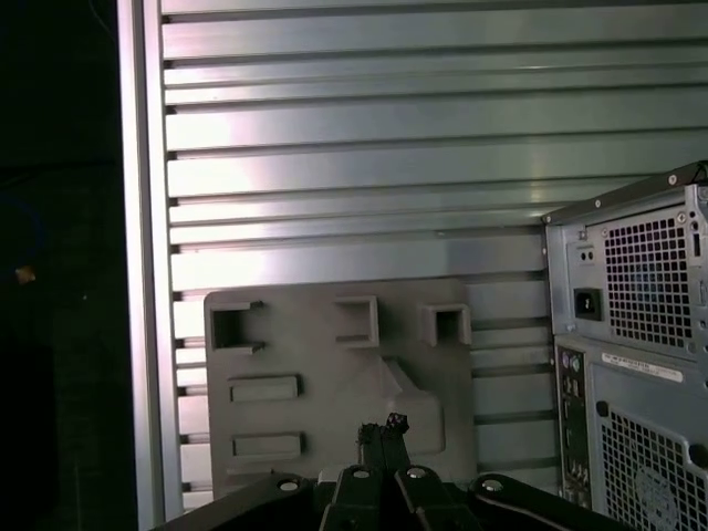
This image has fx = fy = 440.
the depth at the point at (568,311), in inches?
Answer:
Around 14.2 inches
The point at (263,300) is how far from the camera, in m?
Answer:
Around 0.361 metres
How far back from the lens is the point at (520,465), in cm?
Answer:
Around 36.9 centimetres
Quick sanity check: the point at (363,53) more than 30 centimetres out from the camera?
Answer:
Yes
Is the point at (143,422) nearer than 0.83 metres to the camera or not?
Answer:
Yes
